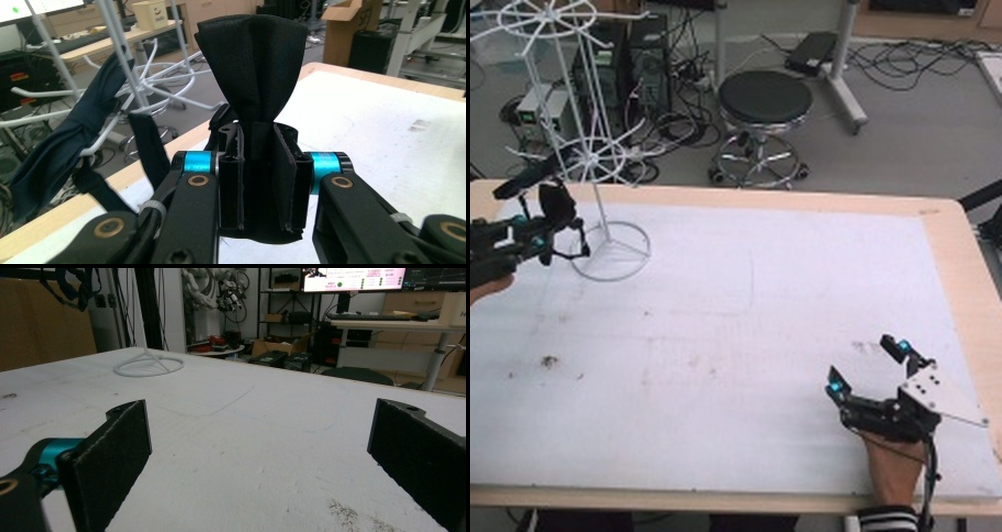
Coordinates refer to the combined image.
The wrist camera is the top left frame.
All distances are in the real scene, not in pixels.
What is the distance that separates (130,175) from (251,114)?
1.312 ft

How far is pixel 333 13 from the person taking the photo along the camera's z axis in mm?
2019

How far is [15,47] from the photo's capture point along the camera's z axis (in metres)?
2.09

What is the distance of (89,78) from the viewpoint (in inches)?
62.53

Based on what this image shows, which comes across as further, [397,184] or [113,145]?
[113,145]

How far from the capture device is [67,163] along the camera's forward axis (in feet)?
0.38

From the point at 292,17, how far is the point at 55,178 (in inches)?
148.35

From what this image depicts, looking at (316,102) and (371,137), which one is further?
(316,102)

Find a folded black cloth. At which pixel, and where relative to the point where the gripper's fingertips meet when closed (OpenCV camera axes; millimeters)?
(253, 66), offset (-3, -30, -32)

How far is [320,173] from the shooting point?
77 mm

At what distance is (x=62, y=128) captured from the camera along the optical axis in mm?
127

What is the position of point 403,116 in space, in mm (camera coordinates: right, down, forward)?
(342, -30, 475)

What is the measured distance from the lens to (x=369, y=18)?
2104 mm

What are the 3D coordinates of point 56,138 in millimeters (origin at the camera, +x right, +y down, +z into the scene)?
(-89, 3, 119)

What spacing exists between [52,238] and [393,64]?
88.73 inches

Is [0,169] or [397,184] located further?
[0,169]

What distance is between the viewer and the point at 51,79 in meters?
2.19

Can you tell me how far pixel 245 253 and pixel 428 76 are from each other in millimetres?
2268
